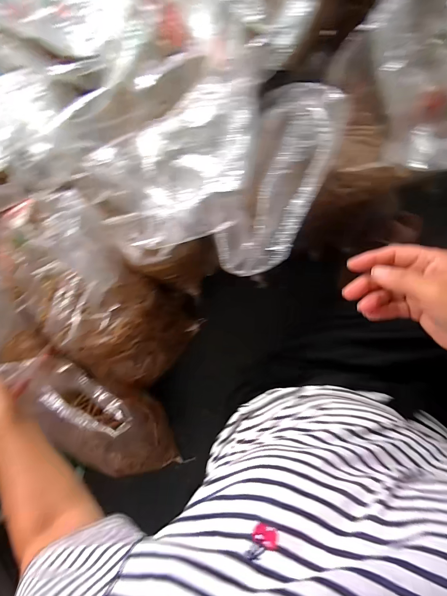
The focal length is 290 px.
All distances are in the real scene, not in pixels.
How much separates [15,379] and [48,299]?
15.3 cm

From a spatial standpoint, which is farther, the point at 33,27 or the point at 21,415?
the point at 33,27

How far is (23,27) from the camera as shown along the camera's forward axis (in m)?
0.501

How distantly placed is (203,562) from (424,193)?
0.790 m

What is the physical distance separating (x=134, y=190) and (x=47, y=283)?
0.921 feet

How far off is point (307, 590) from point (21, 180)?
62.8 cm

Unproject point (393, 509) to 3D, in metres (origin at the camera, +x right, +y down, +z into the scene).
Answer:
(0.118, 0.147, 0.198)

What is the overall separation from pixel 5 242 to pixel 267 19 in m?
0.604

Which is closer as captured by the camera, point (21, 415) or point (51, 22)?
point (21, 415)

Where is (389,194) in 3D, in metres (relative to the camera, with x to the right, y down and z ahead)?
(0.332, -0.207, 0.572)

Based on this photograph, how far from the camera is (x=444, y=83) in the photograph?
39.9 cm

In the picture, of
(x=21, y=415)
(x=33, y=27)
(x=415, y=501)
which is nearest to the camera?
(x=415, y=501)

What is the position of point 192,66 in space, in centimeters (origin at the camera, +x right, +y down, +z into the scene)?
(-4.3, -31.9, 39.3)

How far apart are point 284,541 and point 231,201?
36.9cm

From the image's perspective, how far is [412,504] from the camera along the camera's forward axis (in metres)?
0.200

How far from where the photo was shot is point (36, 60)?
0.475 meters

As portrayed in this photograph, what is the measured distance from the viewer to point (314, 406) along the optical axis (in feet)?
1.074

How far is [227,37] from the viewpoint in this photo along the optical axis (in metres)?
0.368

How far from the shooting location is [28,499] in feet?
1.150

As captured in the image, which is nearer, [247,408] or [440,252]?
[440,252]

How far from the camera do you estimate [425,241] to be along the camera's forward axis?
24.99 inches

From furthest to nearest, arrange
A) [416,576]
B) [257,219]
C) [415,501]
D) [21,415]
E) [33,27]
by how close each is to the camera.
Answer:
[33,27] > [21,415] > [257,219] > [415,501] > [416,576]

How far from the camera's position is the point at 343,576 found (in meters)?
0.157
